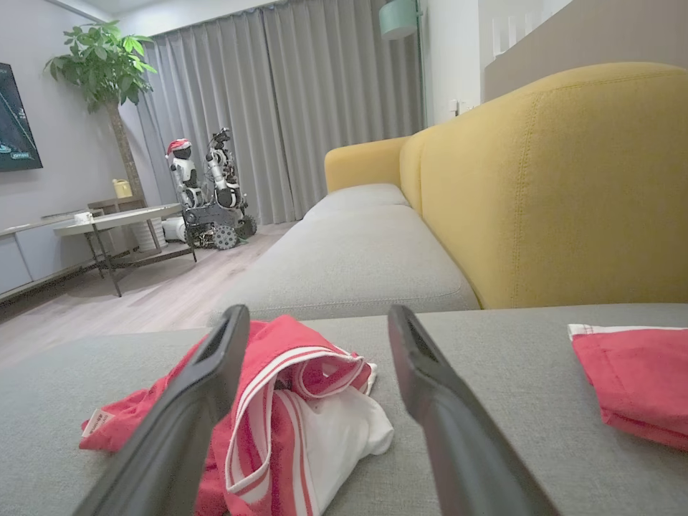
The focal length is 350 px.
Q: Judge whether the spot at (514,155) lies more than 0.35 meters away from the camera. (yes/no)
A: Yes.
Q: From the spot at (244,221), how far is the spot at (128,106)?
A: Around 1.83 meters.
Q: What's the distance to the spot at (244,221) from the camera position?
A: Around 3.26 meters.
Q: Can you measure the spot at (633,421) to the spot at (345,131)?
A: Around 3.74 meters.
Q: What distance is the spot at (128,106) from the camera at?
A: Around 3.59 meters.
Q: At what distance from the camera does the spot at (633,421) appear?
A: Around 0.24 meters.
